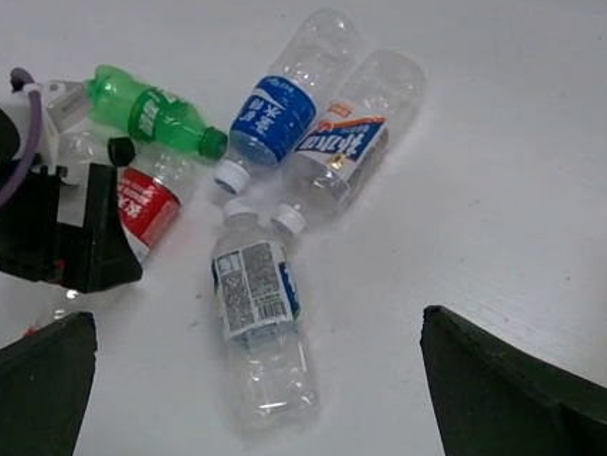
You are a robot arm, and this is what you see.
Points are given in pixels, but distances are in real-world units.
Going straight from point x=61, y=37 to point x=311, y=118 covers 366 millimeters.
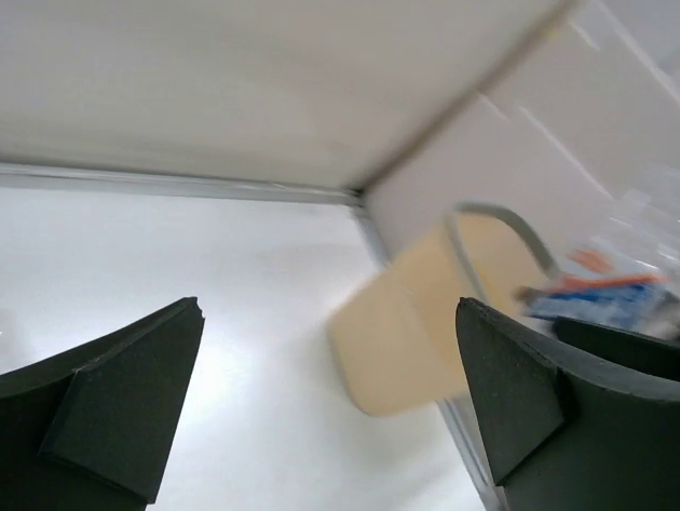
Going straight from point x=403, y=299 to point x=16, y=239 covers 481 millimeters.
